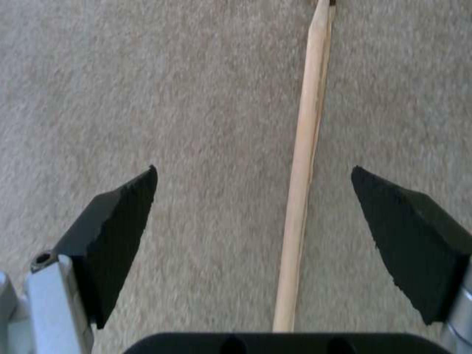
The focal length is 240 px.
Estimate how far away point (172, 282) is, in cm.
23.4
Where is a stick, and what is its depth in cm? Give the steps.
Position in the image: (317, 58)
Opposite edges: (292, 164), (311, 167)
Span in the image = sqrt((311 - 292)**2 + (167 - 164)**2) = 19 px
Real span ~ 1.6 cm
Distance from the camera = focal length * real span / span in the image = 240 * 1.6 / 19 = 20.2 cm
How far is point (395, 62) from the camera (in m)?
0.18
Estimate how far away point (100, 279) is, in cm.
7.6
